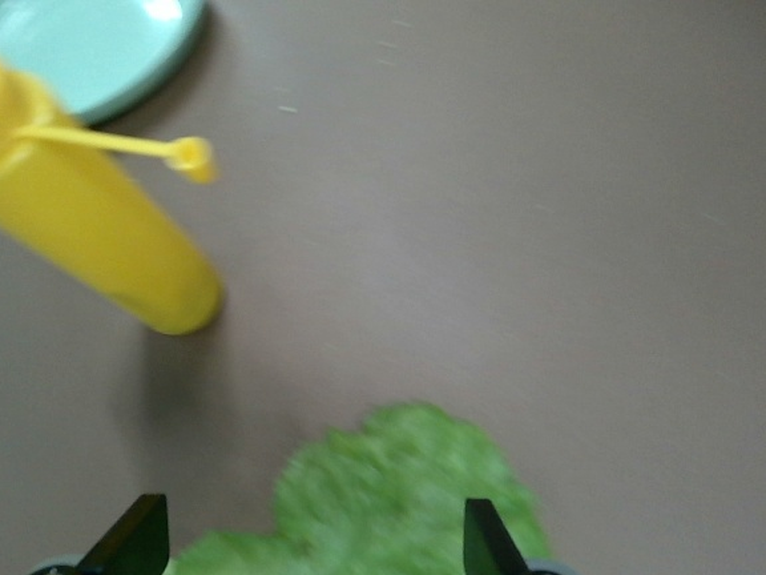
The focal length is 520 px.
[request] need to line up on the mint-green plate at (104,53), how much each way
Give it in cm. Use signs: + is left and down.
[reply] +16.6, -22.6
[request] Test item: indicate whether the lettuce leaf at (361,562) is located left or right of the gripper.
[reply] right
[request] Need depth of the lettuce leaf at (361,562) from the camera. Give it in cm.
[reply] 20.5
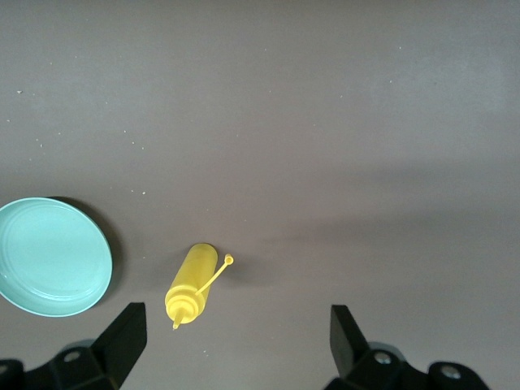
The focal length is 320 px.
[request] Test item: indicate whether the yellow squeeze bottle at (187,296) is located left or right of the gripper.
[reply] left
[request] Need depth of the yellow squeeze bottle at (187,296) from the camera. Give it in cm.
[reply] 36.4
